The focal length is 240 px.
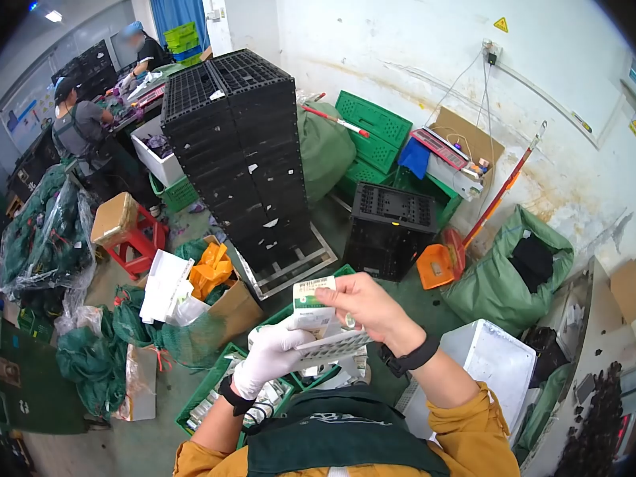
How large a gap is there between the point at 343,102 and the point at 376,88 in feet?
0.95

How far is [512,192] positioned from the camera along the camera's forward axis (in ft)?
3.44

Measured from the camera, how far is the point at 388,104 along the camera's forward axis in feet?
4.52

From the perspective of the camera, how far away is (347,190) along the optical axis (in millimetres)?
1821

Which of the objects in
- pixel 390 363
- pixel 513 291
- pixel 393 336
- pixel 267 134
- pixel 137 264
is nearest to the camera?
pixel 393 336

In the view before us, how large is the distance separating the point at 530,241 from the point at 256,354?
4.970ft

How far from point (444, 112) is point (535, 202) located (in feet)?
2.41

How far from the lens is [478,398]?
230mm

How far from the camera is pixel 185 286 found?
0.90 m

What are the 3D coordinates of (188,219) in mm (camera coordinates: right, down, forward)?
(-1092, -168, 1847)

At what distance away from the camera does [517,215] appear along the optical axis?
3.395 ft

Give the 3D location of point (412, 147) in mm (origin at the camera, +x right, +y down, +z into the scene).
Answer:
(517, -507, 1207)

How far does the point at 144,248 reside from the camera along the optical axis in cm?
136.8

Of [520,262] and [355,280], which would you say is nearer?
[355,280]

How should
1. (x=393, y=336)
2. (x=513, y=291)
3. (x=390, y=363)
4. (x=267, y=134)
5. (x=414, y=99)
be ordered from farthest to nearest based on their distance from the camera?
1. (x=414, y=99)
2. (x=513, y=291)
3. (x=267, y=134)
4. (x=390, y=363)
5. (x=393, y=336)

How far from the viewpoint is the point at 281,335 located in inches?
11.59

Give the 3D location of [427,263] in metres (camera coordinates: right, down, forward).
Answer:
(0.769, 0.168, 1.584)

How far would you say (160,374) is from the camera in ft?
3.80

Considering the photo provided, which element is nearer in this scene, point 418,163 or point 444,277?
point 418,163

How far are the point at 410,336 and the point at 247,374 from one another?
22.6cm

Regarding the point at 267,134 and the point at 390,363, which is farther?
the point at 267,134

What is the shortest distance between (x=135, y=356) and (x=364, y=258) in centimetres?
159.6

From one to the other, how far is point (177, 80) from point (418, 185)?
158.7 cm
